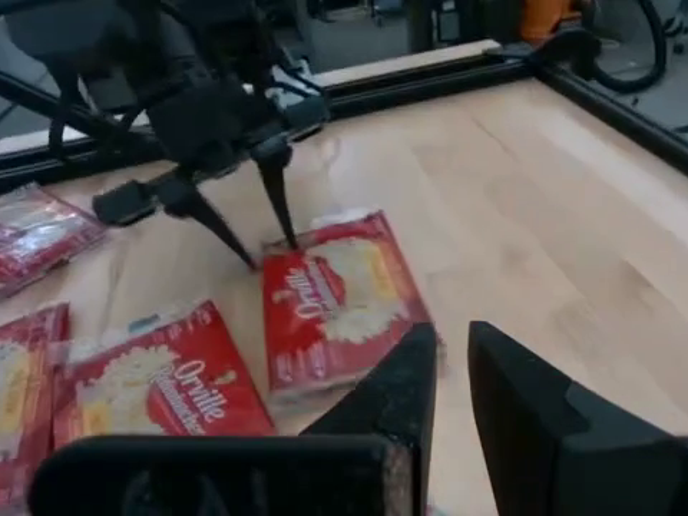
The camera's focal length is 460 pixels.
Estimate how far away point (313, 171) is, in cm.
47.7
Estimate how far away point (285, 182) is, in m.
0.465
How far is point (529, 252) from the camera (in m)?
0.349
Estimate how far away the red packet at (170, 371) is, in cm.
29.5
